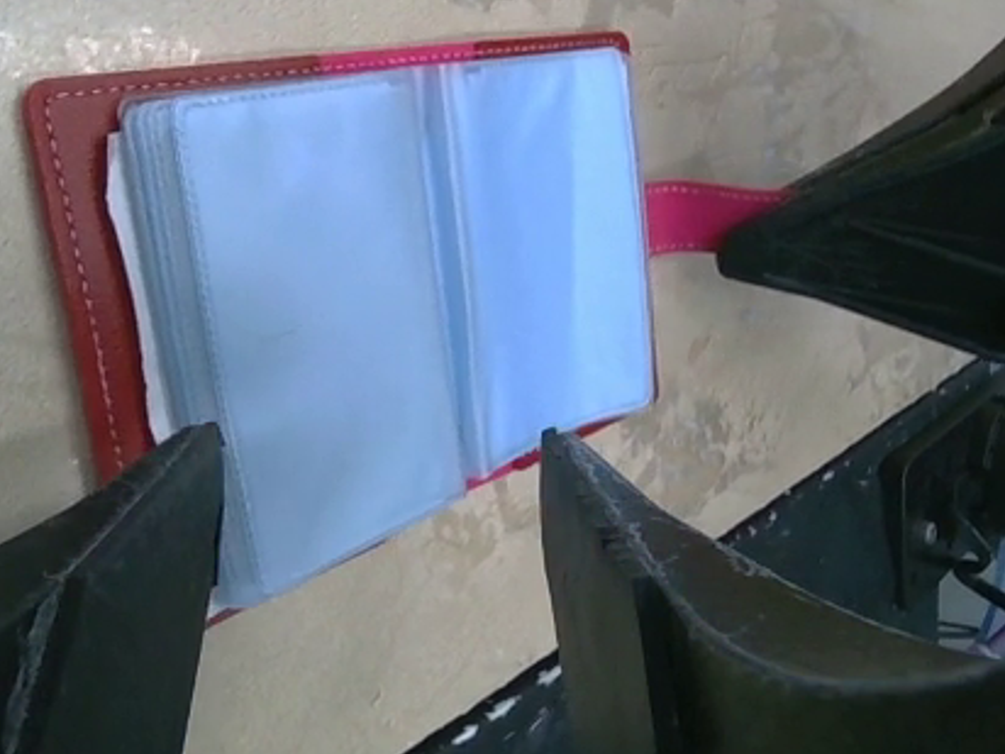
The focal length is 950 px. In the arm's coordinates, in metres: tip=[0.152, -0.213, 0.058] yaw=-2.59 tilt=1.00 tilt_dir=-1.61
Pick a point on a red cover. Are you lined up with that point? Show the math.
Red cover: at (69, 113)
Spot straight below the gripper: (256, 417)
Error right in the image: about -0.031 m
Error up in the image: about 0.053 m
Image right, in the arm's axes = (cos(yaw), sin(yaw)) = (cos(-2.59), sin(-2.59)) = (-0.852, -0.524)
Image up, in the arm's axes = (-sin(yaw), cos(yaw)) = (0.524, -0.852)
Move = error right * image right + error up * image up = -0.031 * (-0.852, -0.524) + 0.053 * (0.524, -0.852) = (0.054, -0.029) m
Goal = tip + move = (0.152, -0.213) + (0.054, -0.029) = (0.206, -0.242) m
Distance to move = sqrt(0.054^2 + (-0.029)^2) = 0.061 m
Lined up (within 0.02 m)? 0.061 >= 0.02, so no
